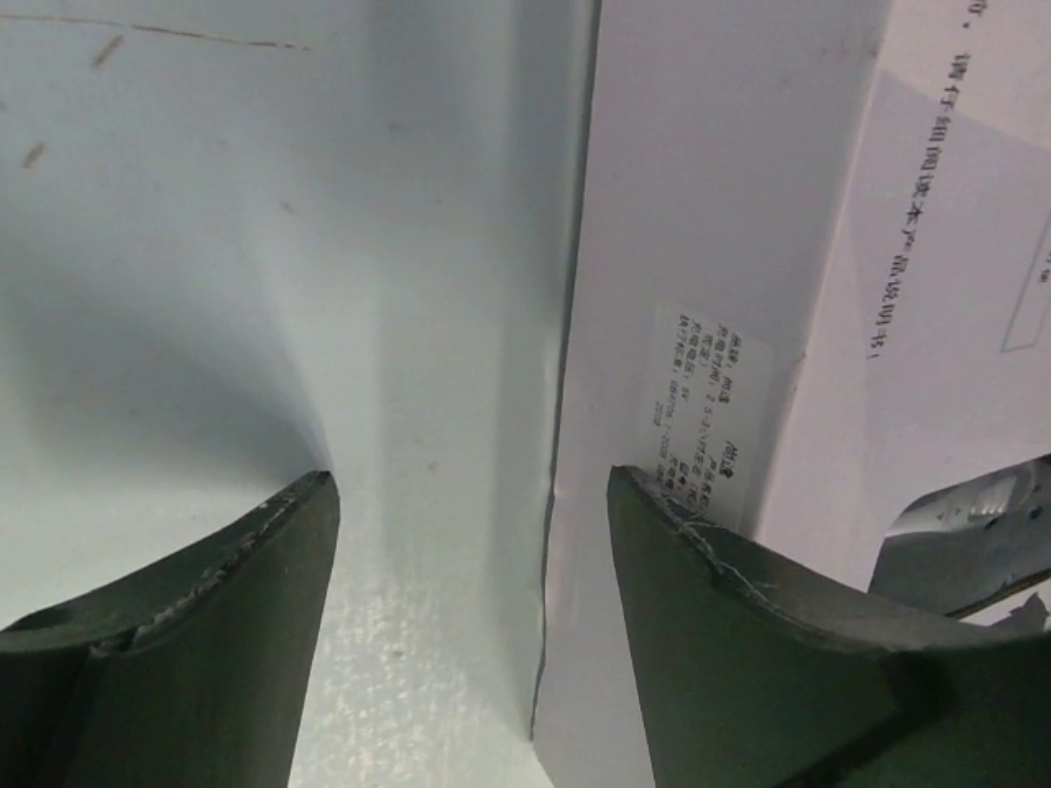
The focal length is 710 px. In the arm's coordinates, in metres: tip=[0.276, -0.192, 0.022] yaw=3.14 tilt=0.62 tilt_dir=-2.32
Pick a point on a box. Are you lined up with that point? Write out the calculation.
Box: at (867, 324)
Spot straight below the gripper: (435, 450)
Error right in the picture ≈ 0.045 m
Error up in the picture ≈ 0.043 m
Picture right, in the arm's axes = (cos(yaw), sin(yaw)) = (cos(3.14), sin(3.14)) = (-1.000, 0.002)
Picture up, in the arm's axes = (-sin(yaw), cos(yaw)) = (-0.002, -1.000)
Move = error right × picture right + error up × picture up = 0.045 × (-1.000, 0.002) + 0.043 × (-0.002, -1.000) = (-0.045, -0.043) m
Target = tip + move = (0.276, -0.192) + (-0.045, -0.043) = (0.231, -0.235) m
Distance to move = √((-0.045)² + (-0.043)²) = 0.062 m
Lined up (within 0.02 m)? 0.062 ≥ 0.02, so no
